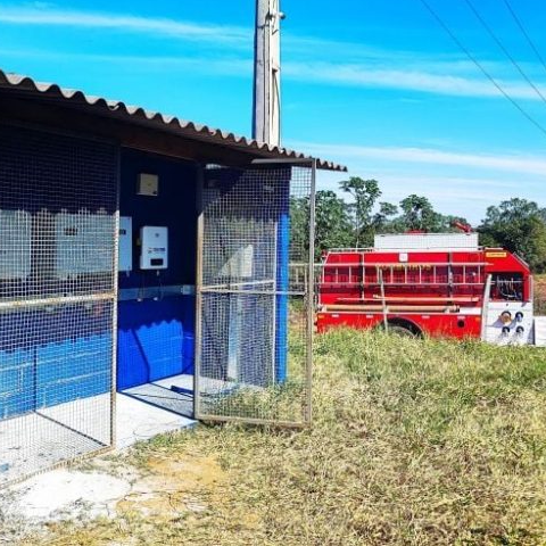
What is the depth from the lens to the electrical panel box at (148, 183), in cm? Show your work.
Opposite edges: (148, 173), (148, 196)
Actual span across the line of sight ~ 26.4 cm
Apparent span = 196 - 173 = 23 px
Focal length ~ 640 px
Distance = focal length * actual span / apparent span = 640 * 26.4 / 23 = 734.6 cm
